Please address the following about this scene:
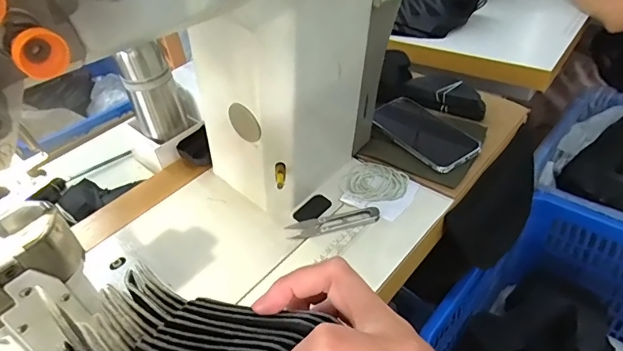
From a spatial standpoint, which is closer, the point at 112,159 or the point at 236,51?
the point at 236,51

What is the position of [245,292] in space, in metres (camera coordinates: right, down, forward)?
(-0.075, 0.132, 0.497)

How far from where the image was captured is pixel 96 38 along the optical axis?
0.263 metres

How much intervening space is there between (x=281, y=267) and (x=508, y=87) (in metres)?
0.610

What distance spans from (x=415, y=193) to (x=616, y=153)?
487 millimetres

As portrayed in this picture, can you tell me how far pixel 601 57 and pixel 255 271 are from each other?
1104 millimetres

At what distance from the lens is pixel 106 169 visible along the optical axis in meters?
0.673

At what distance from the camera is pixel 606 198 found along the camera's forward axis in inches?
31.55

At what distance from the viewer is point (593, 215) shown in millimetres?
764

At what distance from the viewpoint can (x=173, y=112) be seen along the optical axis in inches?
24.64

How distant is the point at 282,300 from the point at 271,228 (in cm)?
31.4

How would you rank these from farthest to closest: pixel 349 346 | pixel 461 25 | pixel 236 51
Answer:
1. pixel 461 25
2. pixel 236 51
3. pixel 349 346

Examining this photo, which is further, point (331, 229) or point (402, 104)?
point (402, 104)

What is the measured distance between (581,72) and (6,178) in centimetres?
126.7

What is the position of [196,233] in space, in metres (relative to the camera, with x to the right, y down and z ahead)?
(-0.141, 0.071, 0.538)

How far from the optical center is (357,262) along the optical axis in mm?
512

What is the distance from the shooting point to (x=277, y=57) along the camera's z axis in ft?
1.319

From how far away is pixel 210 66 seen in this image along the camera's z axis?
1.522 feet

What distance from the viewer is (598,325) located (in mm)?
749

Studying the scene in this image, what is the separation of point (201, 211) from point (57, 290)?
223 mm

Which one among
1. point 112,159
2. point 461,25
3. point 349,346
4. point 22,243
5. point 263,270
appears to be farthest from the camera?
point 461,25

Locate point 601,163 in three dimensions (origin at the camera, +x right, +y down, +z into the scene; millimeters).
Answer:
(546, -23, 824)

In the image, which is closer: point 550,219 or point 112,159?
point 112,159
